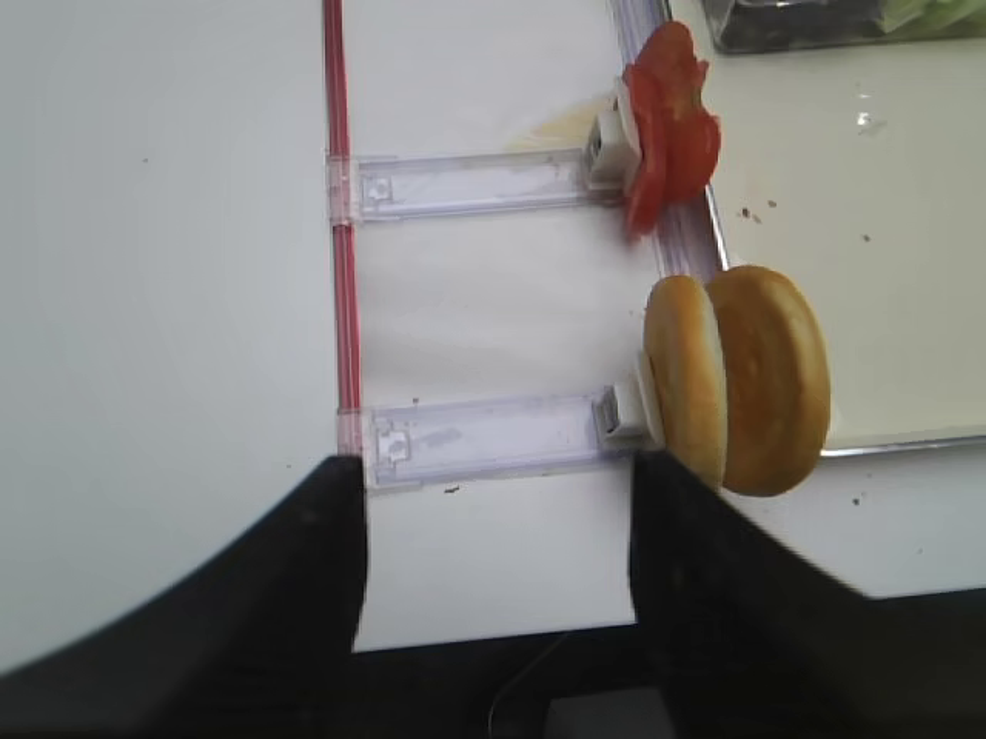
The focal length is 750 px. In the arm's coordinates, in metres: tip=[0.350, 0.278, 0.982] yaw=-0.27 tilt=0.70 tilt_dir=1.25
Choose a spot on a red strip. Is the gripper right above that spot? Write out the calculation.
Red strip: at (344, 242)
Spot straight below the gripper: (469, 558)
Error right in the picture ≈ -0.065 m
Error up in the picture ≈ 0.155 m
Picture right, in the arm's axes = (cos(yaw), sin(yaw)) = (cos(-0.27), sin(-0.27)) = (0.964, -0.267)
Picture up, in the arm's axes = (-sin(yaw), cos(yaw)) = (0.267, 0.964)
Move = error right × picture right + error up × picture up = -0.065 × (0.964, -0.267) + 0.155 × (0.267, 0.964) = (-0.021, 0.167) m
New position = tip + move = (0.350, 0.278) + (-0.021, 0.167) = (0.329, 0.445) m
Length of the move = √((-0.021)² + 0.167²) = 0.168 m
Lined up (within 0.02 m)? 0.168 ≥ 0.02, so no
